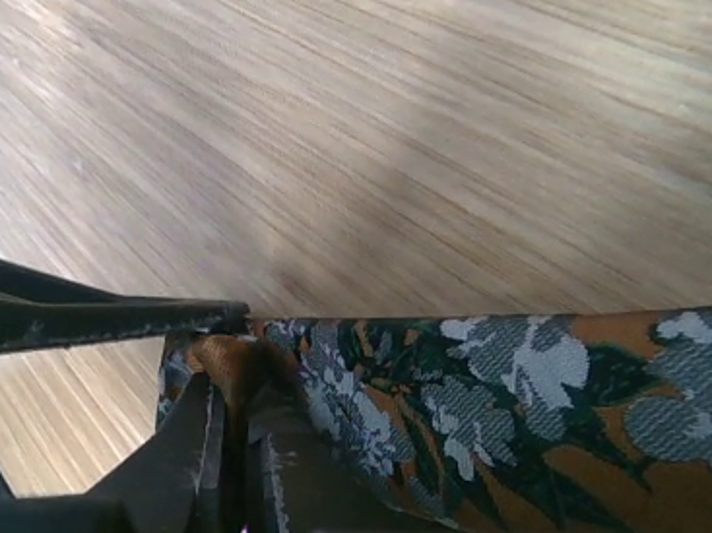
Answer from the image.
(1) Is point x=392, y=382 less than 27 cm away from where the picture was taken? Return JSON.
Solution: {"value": true}
